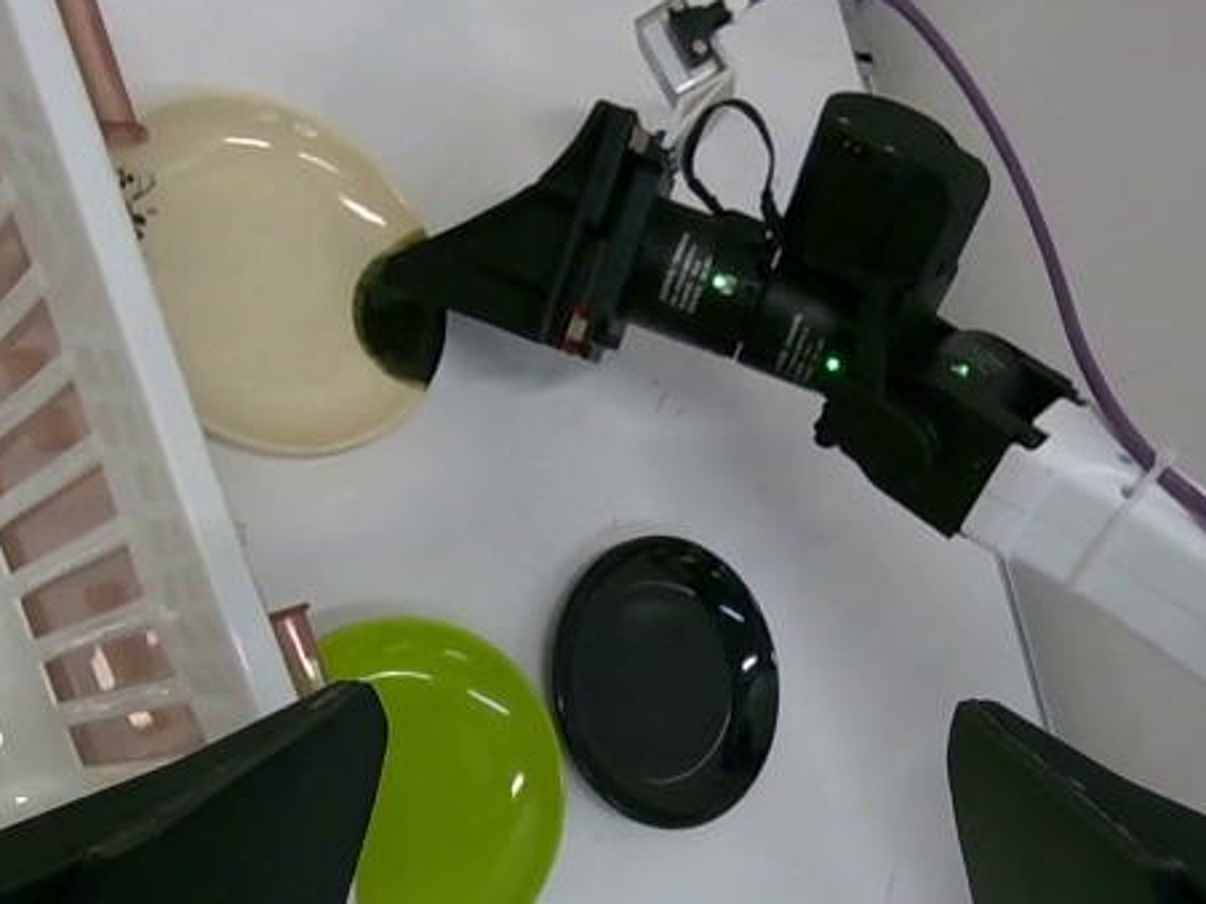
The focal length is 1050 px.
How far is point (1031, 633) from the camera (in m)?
0.86
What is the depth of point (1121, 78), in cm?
71.9
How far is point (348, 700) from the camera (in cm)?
14.0
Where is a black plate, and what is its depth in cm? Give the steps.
Position in the image: (663, 678)
Opposite edges: (664, 537), (664, 828)
Span in the image = 828 - 537 = 291 px
Physical span ≈ 14.9 cm
Depth = focal length × physical span / span in the image = 1050 × 14.9 / 291 = 53.8 cm
